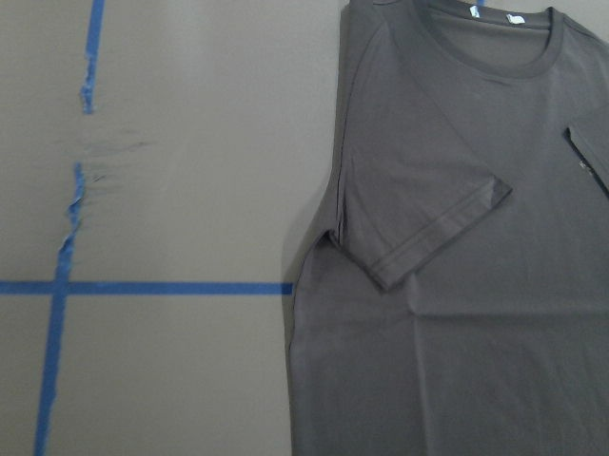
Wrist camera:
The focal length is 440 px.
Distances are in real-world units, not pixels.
Measured point to point, the spot at column 152, row 219 and the spot at column 412, row 244 are 8.6 in apart.
The range from the camera to the spot at column 152, row 219 is 13.6 in.
Of the spot at column 402, row 274 and the spot at column 14, row 400, the more distant from the viewpoint is the spot at column 402, row 274.
The distance of the spot at column 402, row 274 from the spot at column 78, row 64 is about 12.9 in.
The depth of the spot at column 78, row 64 is 14.7 in.
